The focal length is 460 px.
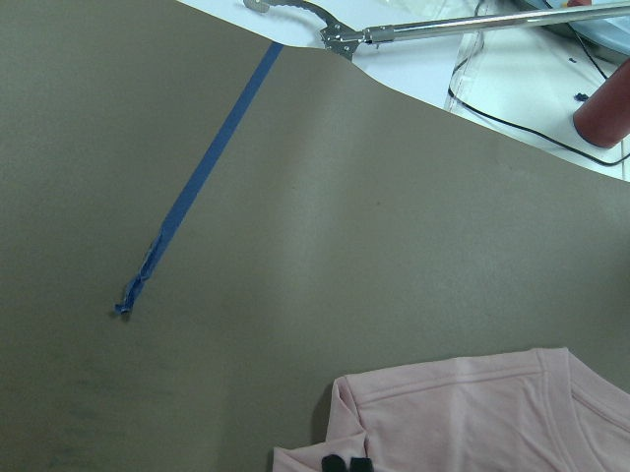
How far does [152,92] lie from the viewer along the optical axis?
13.07 inches

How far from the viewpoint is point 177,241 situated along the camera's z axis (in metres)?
0.283

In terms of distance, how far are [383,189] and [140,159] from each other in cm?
16.9

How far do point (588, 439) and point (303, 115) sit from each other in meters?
0.288

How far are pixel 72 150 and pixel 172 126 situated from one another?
0.066m

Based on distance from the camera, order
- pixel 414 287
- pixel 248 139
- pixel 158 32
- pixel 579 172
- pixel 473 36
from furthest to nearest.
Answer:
pixel 473 36 > pixel 579 172 > pixel 158 32 > pixel 248 139 > pixel 414 287

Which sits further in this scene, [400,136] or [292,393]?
[400,136]

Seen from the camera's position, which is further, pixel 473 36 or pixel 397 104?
pixel 473 36

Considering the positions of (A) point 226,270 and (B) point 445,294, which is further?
(B) point 445,294

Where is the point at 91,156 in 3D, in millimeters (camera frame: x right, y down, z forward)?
(-146, -53, 298)

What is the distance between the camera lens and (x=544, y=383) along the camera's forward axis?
0.944ft

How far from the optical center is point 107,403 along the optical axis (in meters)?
0.234

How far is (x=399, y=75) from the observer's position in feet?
1.765

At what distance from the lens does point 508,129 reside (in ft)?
1.793

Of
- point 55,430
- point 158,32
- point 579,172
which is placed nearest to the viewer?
point 55,430

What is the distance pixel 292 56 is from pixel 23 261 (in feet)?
0.820

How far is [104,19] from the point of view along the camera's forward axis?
1.167 feet

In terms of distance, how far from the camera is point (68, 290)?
25.6cm

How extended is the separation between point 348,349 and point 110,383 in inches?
5.19

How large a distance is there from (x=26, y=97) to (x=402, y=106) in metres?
0.277

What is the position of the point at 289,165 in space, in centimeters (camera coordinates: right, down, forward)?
(-1.8, -5.2, 32.7)

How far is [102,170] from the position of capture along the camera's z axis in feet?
0.968

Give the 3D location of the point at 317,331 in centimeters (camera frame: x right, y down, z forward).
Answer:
(0.1, 5.6, 27.5)
